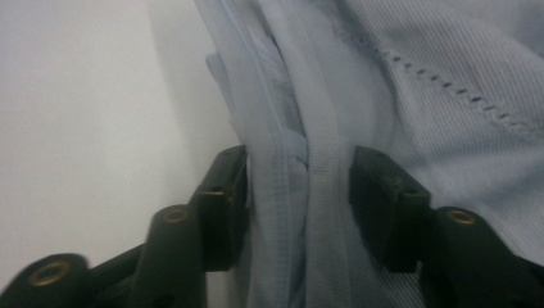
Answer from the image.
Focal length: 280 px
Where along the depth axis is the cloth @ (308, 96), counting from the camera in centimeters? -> 9.5 centimetres
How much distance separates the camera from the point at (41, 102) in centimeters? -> 11.3 centimetres
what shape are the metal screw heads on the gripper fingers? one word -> round
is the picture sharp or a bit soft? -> a bit soft and grainy
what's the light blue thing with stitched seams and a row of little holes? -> it's a piece of fabric, maybe a garment.
